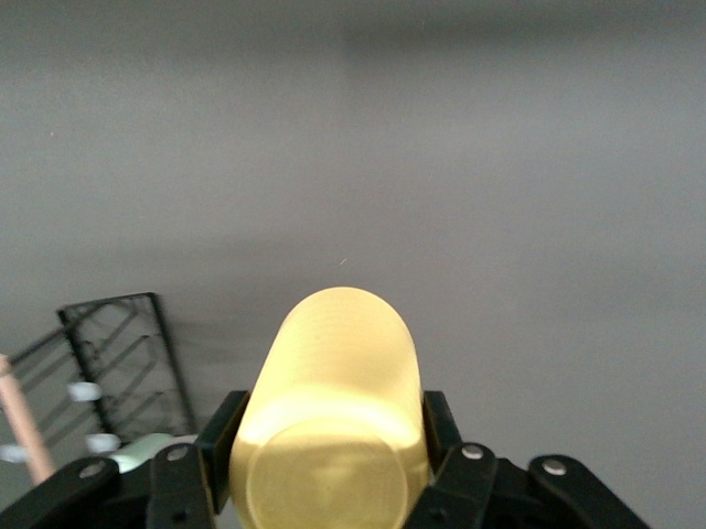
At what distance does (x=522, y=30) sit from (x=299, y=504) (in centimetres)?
50.6

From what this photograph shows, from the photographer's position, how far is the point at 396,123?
0.49 metres

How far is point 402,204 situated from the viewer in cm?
51.8

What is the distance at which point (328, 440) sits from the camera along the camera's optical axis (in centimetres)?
12.5

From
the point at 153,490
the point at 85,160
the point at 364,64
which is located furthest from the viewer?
the point at 85,160

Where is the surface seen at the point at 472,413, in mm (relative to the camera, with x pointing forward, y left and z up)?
(607, -167, -211)

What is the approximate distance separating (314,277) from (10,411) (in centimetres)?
34.0

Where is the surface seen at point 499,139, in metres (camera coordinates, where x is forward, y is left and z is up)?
(0.493, -0.166, 0.147)

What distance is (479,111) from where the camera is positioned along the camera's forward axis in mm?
485

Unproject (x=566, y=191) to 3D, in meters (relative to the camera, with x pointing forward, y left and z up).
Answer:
(0.509, -0.253, 0.090)

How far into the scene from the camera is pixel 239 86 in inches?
19.00

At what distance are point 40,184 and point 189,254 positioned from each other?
0.649 feet

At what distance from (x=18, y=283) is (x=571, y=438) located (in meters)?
0.80

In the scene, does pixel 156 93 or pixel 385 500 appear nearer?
pixel 385 500

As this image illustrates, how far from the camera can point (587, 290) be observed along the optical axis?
54.7 centimetres

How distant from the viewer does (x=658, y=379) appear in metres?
0.58

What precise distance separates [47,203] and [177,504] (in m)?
0.58

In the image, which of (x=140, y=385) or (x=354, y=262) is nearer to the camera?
(x=354, y=262)

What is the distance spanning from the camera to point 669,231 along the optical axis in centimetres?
52.1

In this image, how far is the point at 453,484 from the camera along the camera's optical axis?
3.82 inches

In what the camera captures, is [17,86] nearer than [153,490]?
No

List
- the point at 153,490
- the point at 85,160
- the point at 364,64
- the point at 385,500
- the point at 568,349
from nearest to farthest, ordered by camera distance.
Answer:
the point at 153,490 → the point at 385,500 → the point at 364,64 → the point at 85,160 → the point at 568,349

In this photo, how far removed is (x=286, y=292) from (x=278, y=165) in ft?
0.53
